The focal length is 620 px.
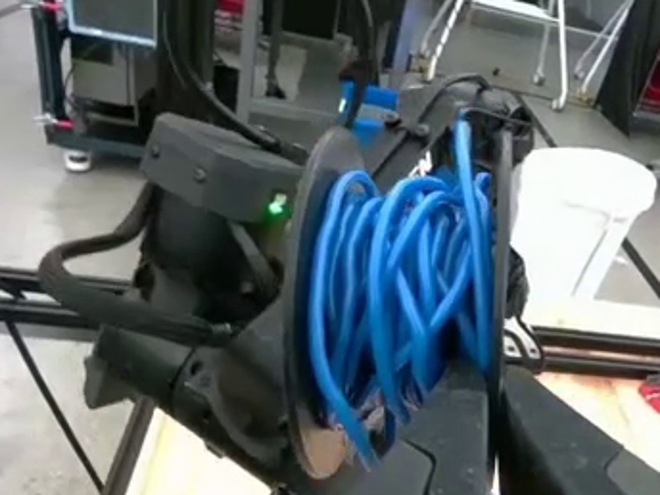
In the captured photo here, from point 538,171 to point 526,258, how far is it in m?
0.28

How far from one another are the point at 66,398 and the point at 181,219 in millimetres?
1558

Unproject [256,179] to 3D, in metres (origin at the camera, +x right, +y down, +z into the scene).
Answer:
(-0.029, -0.028, 0.265)

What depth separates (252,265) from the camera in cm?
26.9

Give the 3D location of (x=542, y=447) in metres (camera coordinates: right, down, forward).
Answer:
(0.025, 0.024, 0.070)

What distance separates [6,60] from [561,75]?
371.2 centimetres

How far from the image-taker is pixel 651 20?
4179 mm

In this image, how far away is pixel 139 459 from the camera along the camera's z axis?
600 millimetres

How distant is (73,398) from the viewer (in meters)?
1.66

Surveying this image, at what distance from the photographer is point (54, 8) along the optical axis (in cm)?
231.7

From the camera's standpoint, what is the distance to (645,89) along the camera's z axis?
4.34 m

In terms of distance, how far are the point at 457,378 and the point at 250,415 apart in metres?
0.16

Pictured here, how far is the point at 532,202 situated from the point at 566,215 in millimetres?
110

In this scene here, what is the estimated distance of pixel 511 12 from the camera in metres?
4.76

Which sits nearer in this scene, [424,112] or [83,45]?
[424,112]

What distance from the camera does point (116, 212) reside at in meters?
2.42

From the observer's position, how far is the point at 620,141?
417.3cm

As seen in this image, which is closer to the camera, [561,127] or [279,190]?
[279,190]

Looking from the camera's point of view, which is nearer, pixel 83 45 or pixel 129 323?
pixel 129 323

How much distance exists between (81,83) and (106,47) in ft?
0.61

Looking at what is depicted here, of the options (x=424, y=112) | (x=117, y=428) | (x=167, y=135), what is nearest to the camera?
(x=167, y=135)

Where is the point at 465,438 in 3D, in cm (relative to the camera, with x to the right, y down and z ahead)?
(1.6, 2.3, 7.3)

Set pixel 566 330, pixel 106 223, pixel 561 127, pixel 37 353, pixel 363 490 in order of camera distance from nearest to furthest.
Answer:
pixel 363 490
pixel 566 330
pixel 37 353
pixel 106 223
pixel 561 127
